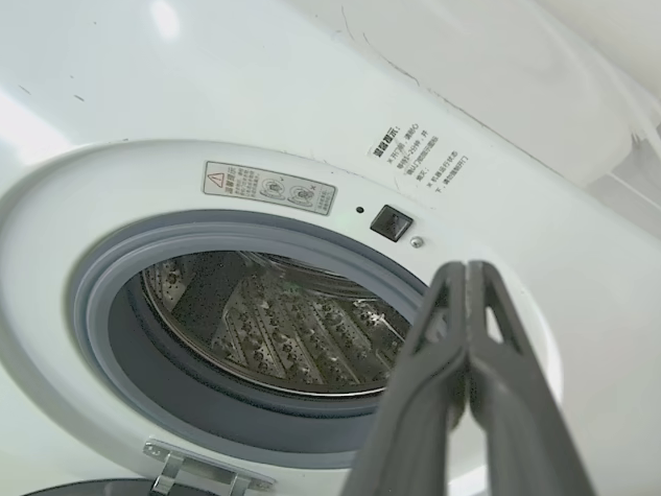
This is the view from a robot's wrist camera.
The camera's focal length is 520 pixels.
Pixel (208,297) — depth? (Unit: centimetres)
The camera is 74.0 cm from pixel (208,297).
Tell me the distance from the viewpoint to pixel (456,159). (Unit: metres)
0.278 m from the camera.
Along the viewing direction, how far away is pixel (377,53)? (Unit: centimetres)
The depth is 25.7 cm.
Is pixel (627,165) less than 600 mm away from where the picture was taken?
Yep
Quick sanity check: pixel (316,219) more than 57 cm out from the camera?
Nope
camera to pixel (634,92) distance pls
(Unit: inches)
Close to 24.4 in.
